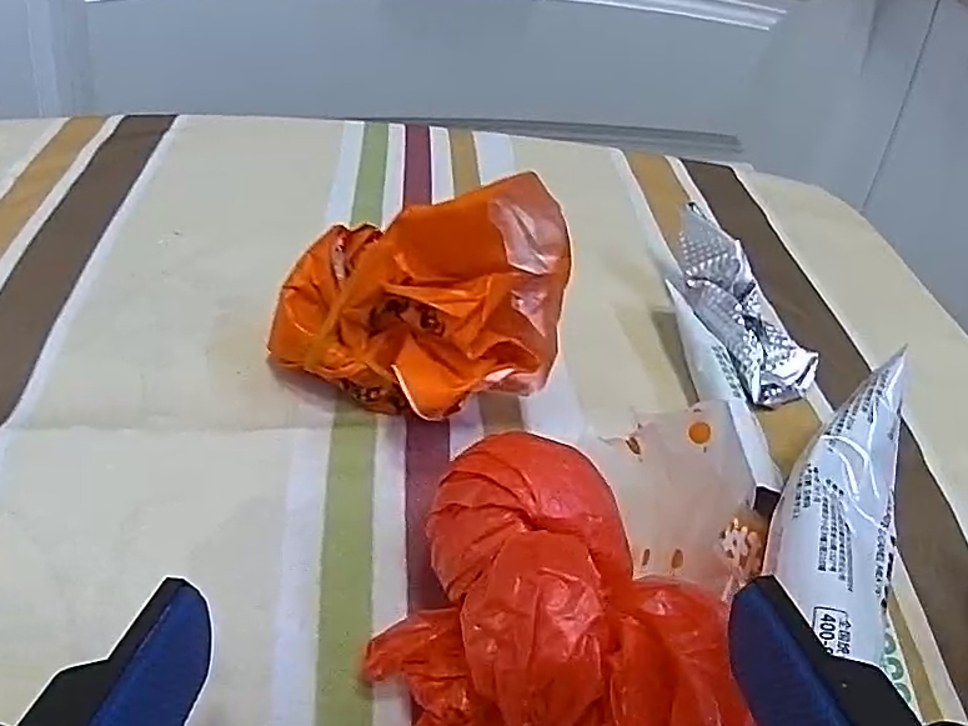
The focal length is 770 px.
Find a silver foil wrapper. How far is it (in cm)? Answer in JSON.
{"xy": [722, 289], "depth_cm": 25.4}
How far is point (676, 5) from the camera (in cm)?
58.3
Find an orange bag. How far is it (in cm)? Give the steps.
Location: (424, 311)
Edges: (396, 217), (452, 409)
Size in pixels = sqrt((452 - 396)**2 + (409 - 217)**2) = 200 px
True size ~ 4.9 cm
Distance = focal length * true size / size in pixels = 770 * 4.9 / 200 = 18.9 cm
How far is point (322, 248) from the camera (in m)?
0.207
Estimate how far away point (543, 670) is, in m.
0.124
